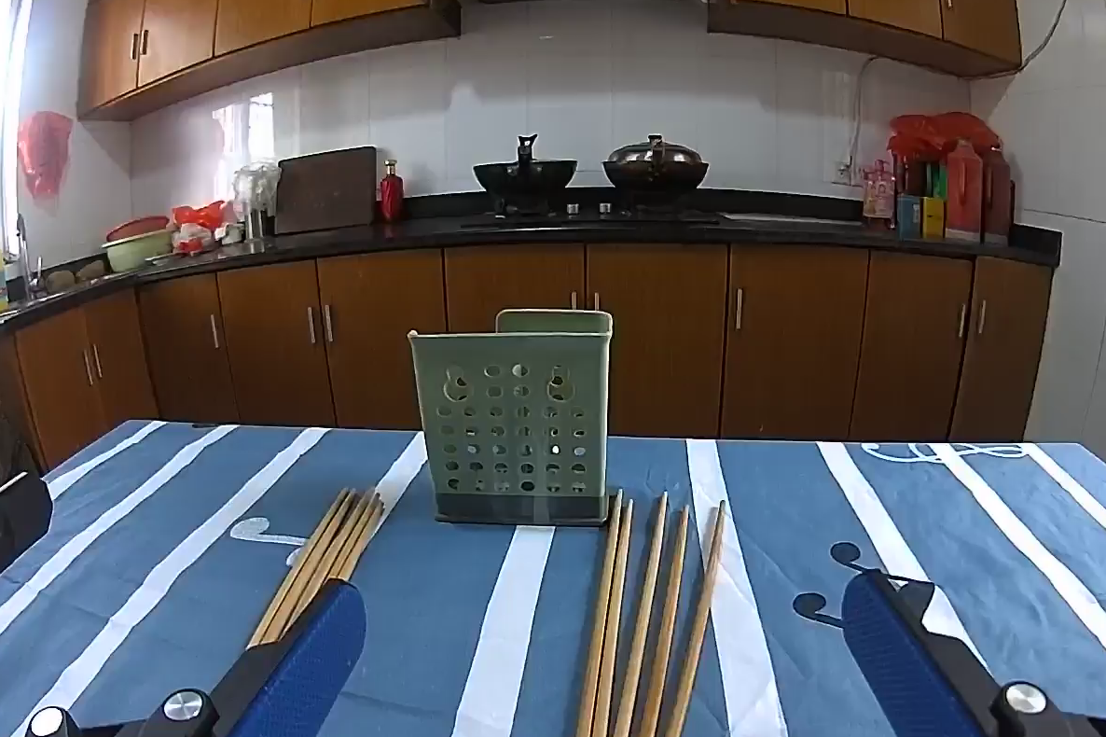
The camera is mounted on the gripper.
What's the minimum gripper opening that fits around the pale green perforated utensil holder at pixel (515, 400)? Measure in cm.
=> 12.6 centimetres.
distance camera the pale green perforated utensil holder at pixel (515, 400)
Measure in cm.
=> 37.4 centimetres.
